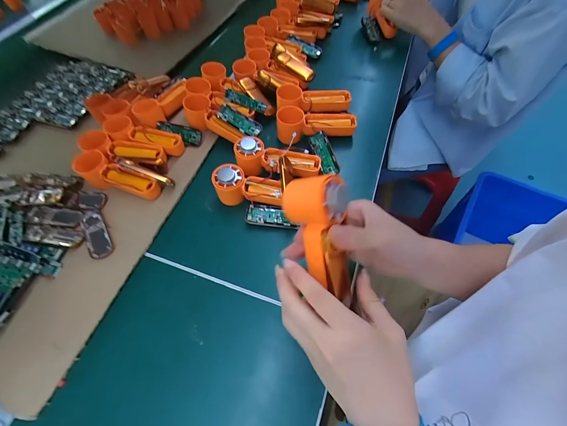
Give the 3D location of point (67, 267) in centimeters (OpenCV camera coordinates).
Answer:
(-28.4, 7.2, 34.6)

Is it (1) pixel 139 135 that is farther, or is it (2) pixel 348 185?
(2) pixel 348 185

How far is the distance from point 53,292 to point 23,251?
0.250 feet

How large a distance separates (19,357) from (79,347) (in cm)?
6.2

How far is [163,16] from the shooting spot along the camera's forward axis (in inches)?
25.26

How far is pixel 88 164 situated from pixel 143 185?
85 millimetres

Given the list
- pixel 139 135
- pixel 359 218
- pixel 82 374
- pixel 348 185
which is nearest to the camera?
pixel 359 218

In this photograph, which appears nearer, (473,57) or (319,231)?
(319,231)

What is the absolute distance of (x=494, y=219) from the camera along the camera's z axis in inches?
35.11

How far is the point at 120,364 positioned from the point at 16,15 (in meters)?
1.121

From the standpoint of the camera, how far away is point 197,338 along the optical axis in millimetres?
305

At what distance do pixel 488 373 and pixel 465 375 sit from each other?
0.074ft

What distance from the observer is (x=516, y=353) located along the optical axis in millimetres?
210

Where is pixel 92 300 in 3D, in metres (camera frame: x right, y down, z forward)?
(-0.237, 0.108, 0.327)

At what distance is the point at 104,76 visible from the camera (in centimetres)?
56.0

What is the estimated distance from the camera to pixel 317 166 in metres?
0.397

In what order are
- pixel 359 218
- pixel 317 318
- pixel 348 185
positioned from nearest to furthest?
1. pixel 317 318
2. pixel 359 218
3. pixel 348 185

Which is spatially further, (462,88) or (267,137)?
(462,88)

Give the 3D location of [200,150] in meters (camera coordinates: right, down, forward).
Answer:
(-0.139, -0.105, 0.442)

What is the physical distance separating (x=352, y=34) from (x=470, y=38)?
0.244 m

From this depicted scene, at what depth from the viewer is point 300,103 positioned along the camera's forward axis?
17.59 inches

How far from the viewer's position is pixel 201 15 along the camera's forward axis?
28.46 inches

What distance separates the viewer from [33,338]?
305mm
